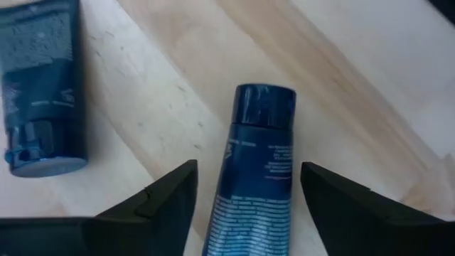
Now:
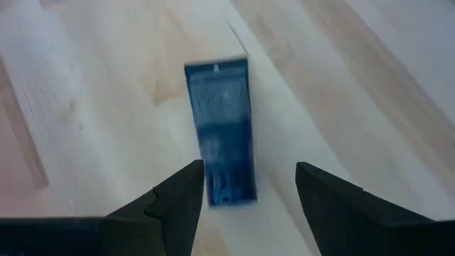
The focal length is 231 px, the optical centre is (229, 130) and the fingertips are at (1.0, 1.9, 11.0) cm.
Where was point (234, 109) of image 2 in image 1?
[48, 49]
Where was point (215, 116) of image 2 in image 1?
[21, 61]
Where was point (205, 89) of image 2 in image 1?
[14, 32]
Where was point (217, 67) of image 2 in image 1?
[36, 7]
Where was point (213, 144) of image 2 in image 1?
[15, 92]
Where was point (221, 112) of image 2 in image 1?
[31, 55]
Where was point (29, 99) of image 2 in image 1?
out of view
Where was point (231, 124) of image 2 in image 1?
[43, 68]
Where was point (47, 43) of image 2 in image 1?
out of view
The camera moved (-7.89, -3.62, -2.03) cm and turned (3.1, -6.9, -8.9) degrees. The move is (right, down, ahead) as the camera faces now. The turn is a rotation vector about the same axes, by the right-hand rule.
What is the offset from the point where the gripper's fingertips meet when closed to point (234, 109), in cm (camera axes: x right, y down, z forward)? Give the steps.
Same point in image 1: (48, 49)
Lens distortion: small
With the camera's turn undone = (48, 49) rotated by (-3.1, 6.9, 8.9) degrees = (104, 46)
Disparity in x = 104 - 234 = -130 px
Pixels from centre = 104 - 229 = -125 px
Depth = (focal length * move right - pixels from centre * move ahead) / disparity = (231 * (-7.89) - (-125) * (-2.03)) / (-130) = (-1822.59 - 253.75) / (-130) = -2076.34 / (-130) = 16.0 cm
Right of the camera = (x - centre x) * depth / focal length = (234 - 229) * 16.0 / 231 = 0.3 cm
Down from the camera = (y - centre y) * depth / focal length = (109 - 130) * 16.0 / 231 = -1.5 cm
Offset = (right, down, depth) - fingertips = (0.3, -1.5, 16.0) - (1.0, 1.9, 11.0) = (-0.7, -3.4, 5.0) cm
If I closed now, would that point be between the fingertips? no
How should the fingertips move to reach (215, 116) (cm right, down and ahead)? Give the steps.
Same point in image 1: (21, 61)
Lens distortion: small
With the camera's turn undone = (21, 61) rotated by (-3.1, 6.9, 8.9) degrees = (80, 54)
Disparity in x = 80 - 215 = -135 px
Pixels from centre = 80 - 229 = -149 px
Depth = (focal length * move right - pixels from centre * move ahead) / disparity = (231 * (-7.89) - (-149) * (-2.03)) / (-135) = (-1822.59 - 302.47) / (-135) = -2125.06 / (-135) = 15.7 cm
Right of the camera = (x - centre x) * depth / focal length = (215 - 229) * 15.7 / 231 = -1.0 cm
Down from the camera = (y - centre y) * depth / focal length = (116 - 130) * 15.7 / 231 = -1.0 cm
Offset = (right, down, depth) - fingertips = (-1.0, -1.0, 15.7) - (1.0, 1.9, 11.0) = (-2.0, -2.9, 4.7) cm
If I closed now, would that point be between the fingertips? no
